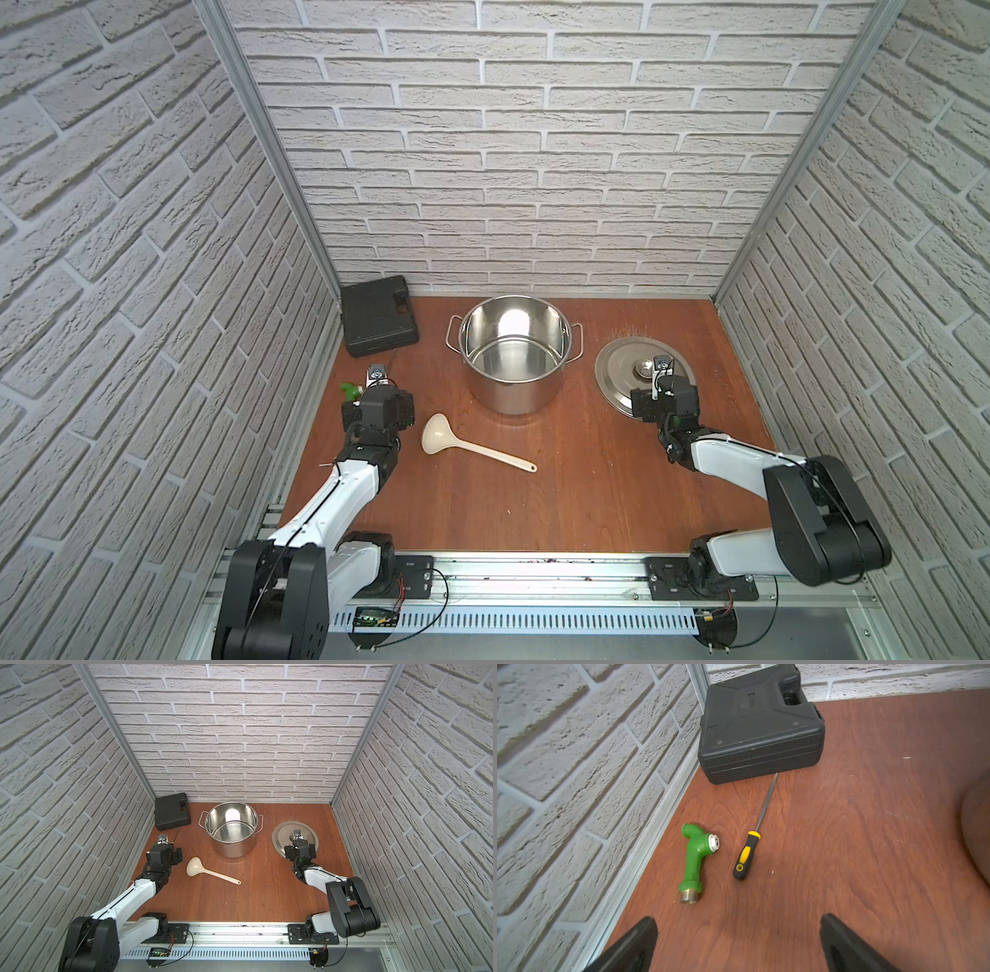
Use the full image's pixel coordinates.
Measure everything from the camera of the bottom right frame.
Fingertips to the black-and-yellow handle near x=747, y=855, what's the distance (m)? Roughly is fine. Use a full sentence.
The Euclidean distance from the gripper fingertips to the black-and-yellow handle near x=747, y=855 is 0.12 metres.
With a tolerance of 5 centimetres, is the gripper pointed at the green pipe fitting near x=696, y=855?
no
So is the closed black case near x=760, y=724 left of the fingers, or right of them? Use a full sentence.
The lateral correction needed for the closed black case near x=760, y=724 is to the right.
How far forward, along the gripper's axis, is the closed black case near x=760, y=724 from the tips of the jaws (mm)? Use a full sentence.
Measured along the approach axis, the fingertips are short of the closed black case near x=760, y=724 by 232 millimetres.
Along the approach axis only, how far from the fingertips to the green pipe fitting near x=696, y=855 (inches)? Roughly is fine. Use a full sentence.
Ignoring sideways offset, the green pipe fitting near x=696, y=855 is ahead of the fingertips along the gripper's axis by 5 inches.
